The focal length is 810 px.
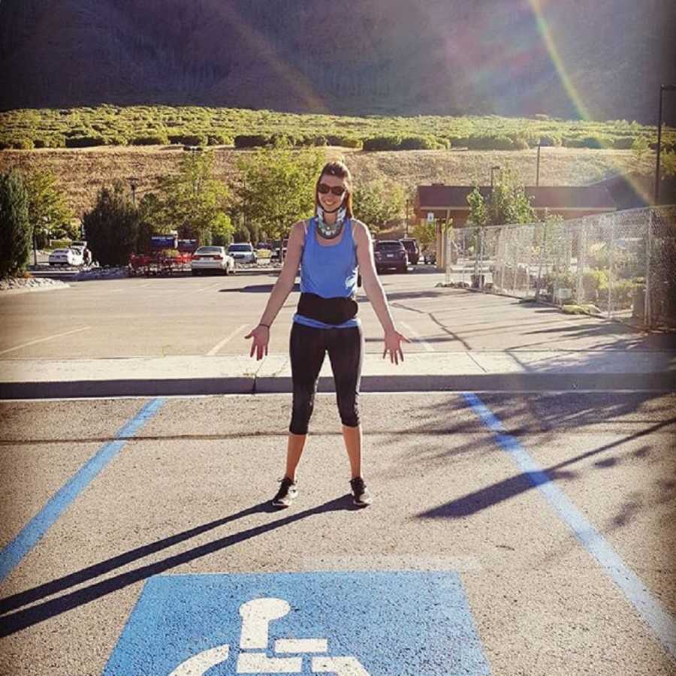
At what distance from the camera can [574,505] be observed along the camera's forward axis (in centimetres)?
475

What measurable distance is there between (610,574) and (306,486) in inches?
80.3

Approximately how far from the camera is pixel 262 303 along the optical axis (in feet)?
69.3

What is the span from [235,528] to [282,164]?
52032 mm

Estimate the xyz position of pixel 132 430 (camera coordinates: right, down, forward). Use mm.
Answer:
(-1709, 772, 6723)

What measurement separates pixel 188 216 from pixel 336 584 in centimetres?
6037

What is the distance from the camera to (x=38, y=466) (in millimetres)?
5734

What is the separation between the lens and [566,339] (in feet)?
38.9

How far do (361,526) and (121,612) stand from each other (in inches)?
57.4

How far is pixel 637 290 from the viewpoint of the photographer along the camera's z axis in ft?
47.6

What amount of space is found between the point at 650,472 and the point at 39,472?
4.15m

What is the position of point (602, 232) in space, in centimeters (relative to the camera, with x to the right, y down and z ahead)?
(541, -216, 1652)

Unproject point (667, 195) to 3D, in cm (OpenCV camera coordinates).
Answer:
(1639, -708, 4022)

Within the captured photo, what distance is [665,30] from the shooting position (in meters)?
4.68

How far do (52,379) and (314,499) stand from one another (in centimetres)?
456

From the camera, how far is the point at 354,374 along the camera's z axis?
188 inches

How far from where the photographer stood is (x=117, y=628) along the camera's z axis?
3.32 meters

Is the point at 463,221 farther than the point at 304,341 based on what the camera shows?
Yes

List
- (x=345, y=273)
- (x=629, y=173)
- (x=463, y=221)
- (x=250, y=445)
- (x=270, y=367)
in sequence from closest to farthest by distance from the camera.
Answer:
(x=345, y=273) < (x=250, y=445) < (x=270, y=367) < (x=463, y=221) < (x=629, y=173)

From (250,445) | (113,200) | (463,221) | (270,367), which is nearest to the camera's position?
(250,445)

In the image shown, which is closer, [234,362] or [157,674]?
[157,674]

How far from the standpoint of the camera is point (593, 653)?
10.1ft
